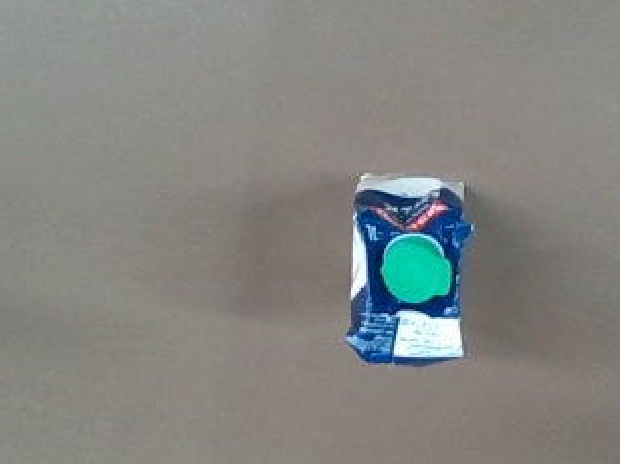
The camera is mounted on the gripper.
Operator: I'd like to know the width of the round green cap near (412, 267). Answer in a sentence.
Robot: For the round green cap near (412, 267), the width is 3.3 cm.
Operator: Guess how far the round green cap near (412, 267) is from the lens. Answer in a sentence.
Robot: From where the picture was taken, the round green cap near (412, 267) is about 38.6 cm away.
